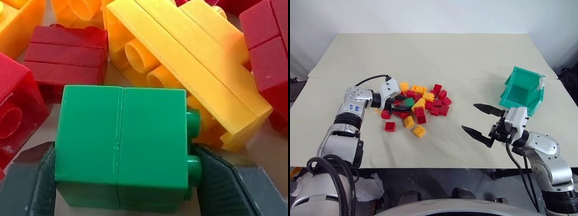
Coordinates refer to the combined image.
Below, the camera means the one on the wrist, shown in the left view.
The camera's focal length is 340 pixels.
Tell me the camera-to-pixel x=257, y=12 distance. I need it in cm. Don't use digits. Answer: eleven centimetres
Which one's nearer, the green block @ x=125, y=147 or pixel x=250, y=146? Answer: the green block @ x=125, y=147
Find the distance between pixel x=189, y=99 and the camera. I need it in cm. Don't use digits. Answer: eleven centimetres
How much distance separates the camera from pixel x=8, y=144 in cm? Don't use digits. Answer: eleven centimetres
